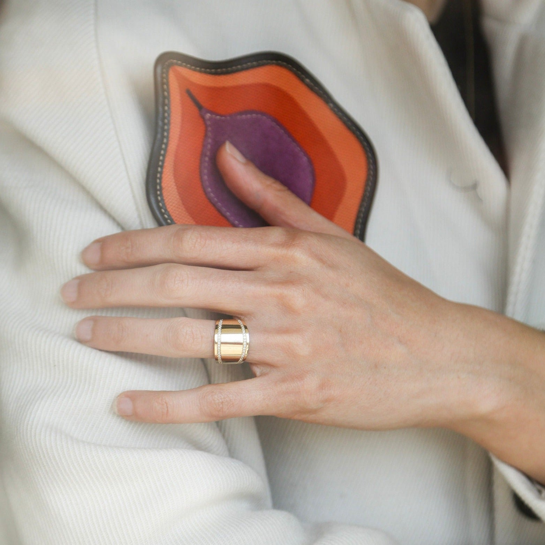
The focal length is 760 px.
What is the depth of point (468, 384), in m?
0.349
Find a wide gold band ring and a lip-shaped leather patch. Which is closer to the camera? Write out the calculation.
Wide gold band ring: pixel (230, 341), depth ≈ 31.1 cm
Lip-shaped leather patch: pixel (260, 133), depth ≈ 36.2 cm
Compare the depths: 31.1 < 36.2
Closer: wide gold band ring
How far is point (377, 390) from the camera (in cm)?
33.3
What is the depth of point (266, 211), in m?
0.352
